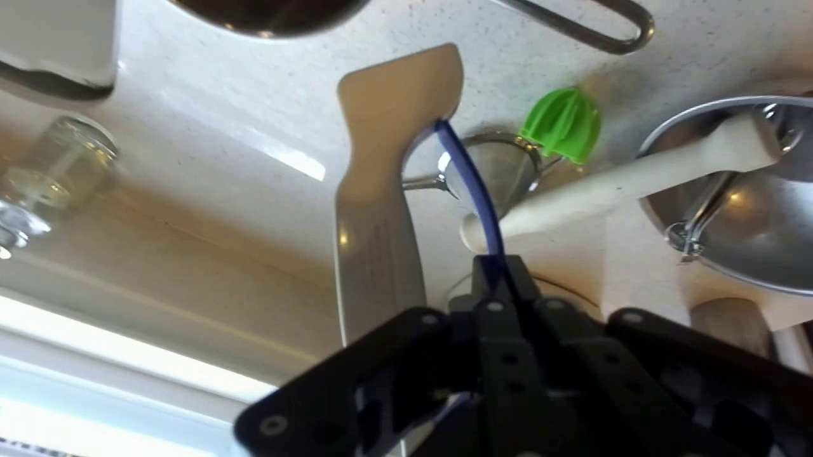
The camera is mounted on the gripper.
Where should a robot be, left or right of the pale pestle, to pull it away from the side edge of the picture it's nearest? left
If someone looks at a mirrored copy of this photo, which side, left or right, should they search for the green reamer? left
